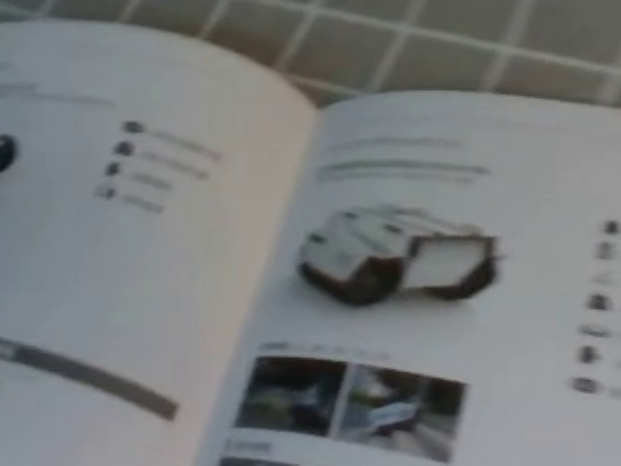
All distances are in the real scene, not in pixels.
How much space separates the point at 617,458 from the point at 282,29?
0.25m

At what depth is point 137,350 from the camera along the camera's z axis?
0.46 meters

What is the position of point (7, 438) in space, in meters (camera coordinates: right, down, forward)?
(-0.113, 0.077, 0.451)

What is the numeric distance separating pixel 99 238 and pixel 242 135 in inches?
2.91

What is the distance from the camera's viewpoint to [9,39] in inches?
23.10

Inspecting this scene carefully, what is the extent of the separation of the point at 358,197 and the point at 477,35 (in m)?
0.10

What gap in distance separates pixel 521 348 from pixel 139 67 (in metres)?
0.23

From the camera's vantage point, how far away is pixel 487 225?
456 mm

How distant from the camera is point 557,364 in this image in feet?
1.37

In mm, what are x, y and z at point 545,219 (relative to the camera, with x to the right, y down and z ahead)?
(87, -5, 452)

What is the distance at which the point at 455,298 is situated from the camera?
1.449 ft

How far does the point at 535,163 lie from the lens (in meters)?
0.47

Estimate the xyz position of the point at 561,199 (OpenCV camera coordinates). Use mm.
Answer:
(94, -12, 456)

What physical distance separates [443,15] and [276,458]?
215mm

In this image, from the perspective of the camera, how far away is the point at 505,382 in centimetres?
41.7

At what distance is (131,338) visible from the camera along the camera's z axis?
0.47 metres

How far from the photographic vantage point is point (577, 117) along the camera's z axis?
1.561 ft

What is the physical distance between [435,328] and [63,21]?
0.27 m
